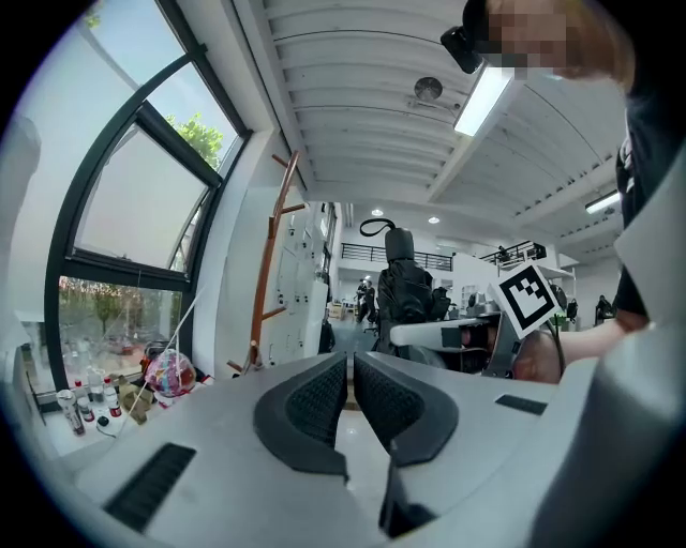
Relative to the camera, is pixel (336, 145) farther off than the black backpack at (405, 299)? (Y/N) Y.
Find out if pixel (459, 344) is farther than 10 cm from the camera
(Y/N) Y.
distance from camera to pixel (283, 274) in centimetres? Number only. 102.4
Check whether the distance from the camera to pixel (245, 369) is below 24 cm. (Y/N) N.
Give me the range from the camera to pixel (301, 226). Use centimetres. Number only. 123.3
